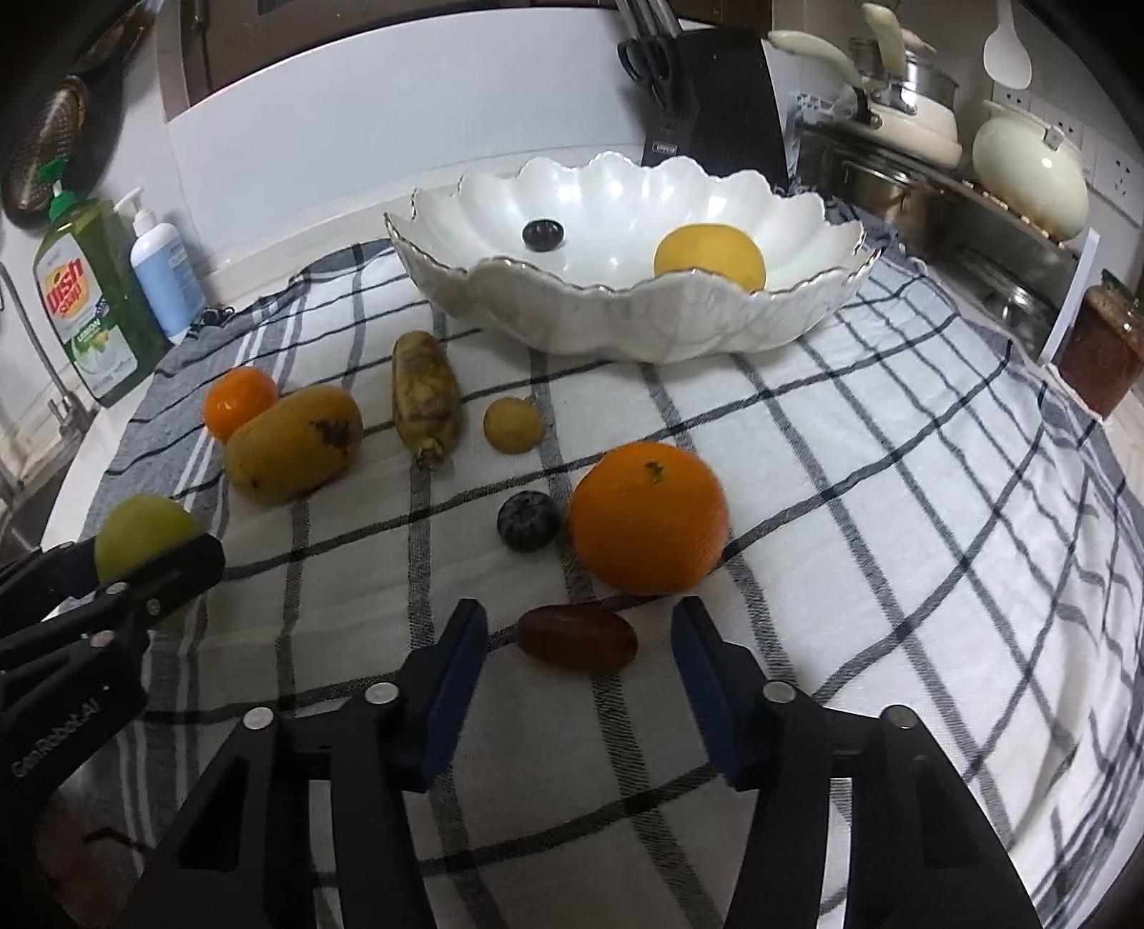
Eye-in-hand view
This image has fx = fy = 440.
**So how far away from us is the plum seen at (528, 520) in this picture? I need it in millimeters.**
141 mm.

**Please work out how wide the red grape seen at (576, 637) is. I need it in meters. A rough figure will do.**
0.02 m.

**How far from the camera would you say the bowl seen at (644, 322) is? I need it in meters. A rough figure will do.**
0.15 m.

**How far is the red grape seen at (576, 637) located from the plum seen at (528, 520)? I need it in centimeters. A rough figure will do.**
4 cm.

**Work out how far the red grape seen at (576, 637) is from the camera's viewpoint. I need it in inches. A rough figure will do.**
4 in.

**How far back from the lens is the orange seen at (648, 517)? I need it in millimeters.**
115 mm.

